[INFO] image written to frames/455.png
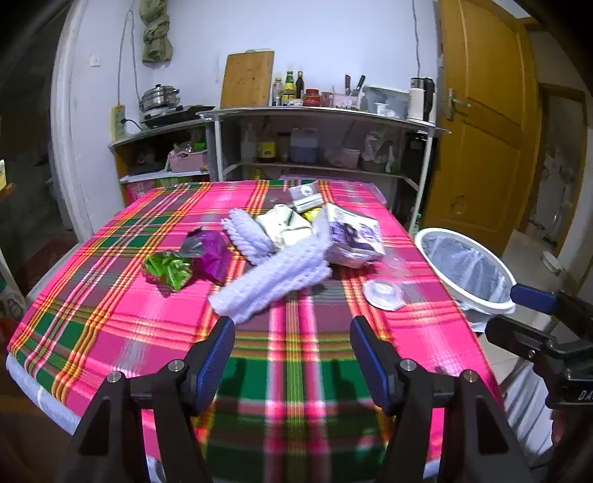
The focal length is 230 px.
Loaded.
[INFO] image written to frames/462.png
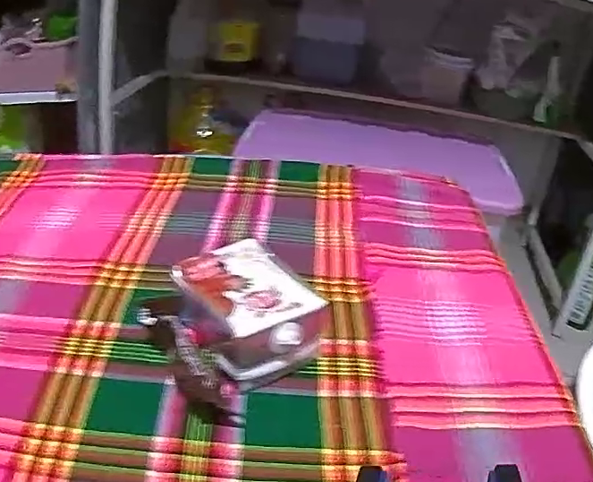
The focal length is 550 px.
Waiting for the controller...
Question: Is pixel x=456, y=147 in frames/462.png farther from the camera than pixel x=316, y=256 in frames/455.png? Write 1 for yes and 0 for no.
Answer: 1

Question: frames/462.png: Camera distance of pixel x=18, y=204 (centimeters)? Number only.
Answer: 41.6

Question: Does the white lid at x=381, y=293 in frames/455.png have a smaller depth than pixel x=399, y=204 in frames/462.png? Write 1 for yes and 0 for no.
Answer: 1

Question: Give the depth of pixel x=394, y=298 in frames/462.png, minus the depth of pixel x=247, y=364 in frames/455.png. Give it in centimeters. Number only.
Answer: 16.4

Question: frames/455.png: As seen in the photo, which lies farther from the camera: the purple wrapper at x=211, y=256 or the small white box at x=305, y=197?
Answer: small white box

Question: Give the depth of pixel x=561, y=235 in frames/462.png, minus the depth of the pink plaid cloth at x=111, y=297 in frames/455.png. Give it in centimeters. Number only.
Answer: 105.2

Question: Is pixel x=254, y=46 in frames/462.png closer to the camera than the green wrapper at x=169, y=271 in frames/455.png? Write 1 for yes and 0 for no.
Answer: 0

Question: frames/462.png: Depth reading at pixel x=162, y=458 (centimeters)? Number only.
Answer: 22.0

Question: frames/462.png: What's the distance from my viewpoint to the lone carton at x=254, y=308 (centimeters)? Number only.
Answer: 25.7

